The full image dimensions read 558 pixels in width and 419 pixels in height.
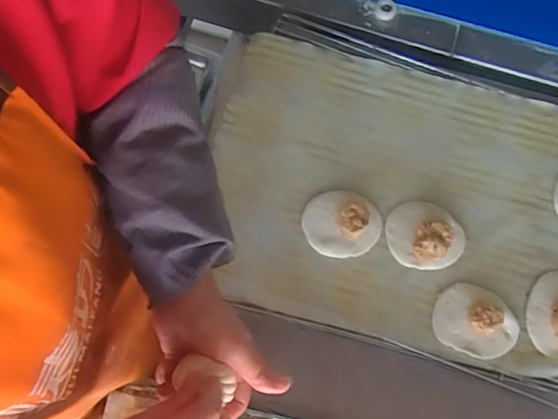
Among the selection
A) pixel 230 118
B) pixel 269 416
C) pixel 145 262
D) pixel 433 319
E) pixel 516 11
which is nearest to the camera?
pixel 145 262

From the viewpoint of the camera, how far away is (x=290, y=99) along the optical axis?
728 mm

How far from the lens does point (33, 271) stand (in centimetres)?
28.1

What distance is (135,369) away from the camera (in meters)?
0.528

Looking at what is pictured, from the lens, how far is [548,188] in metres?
0.684

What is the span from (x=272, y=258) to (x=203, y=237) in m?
0.261

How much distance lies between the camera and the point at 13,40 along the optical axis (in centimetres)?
26.5

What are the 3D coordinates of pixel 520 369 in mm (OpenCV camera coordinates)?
(301, 199, 621)

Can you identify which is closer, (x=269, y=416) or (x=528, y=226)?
(x=269, y=416)

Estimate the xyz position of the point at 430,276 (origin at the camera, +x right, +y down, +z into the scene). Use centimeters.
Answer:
(19.9, 8.9, 65.4)

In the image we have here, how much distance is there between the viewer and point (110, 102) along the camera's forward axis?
0.405 m

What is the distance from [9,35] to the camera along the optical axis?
26.1 centimetres

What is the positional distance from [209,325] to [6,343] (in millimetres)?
168

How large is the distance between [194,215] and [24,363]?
162mm

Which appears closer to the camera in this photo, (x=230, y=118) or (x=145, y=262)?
(x=145, y=262)

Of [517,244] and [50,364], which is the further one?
[517,244]

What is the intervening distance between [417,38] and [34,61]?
60.8cm

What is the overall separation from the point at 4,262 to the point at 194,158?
0.639 feet

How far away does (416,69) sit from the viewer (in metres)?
0.738

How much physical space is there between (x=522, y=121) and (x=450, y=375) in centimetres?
37.3

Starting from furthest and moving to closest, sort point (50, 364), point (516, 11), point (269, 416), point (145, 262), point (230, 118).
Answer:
point (516, 11), point (230, 118), point (269, 416), point (145, 262), point (50, 364)

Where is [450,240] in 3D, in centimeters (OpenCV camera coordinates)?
(22.3, 4.0, 64.5)

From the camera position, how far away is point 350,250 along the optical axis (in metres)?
0.654
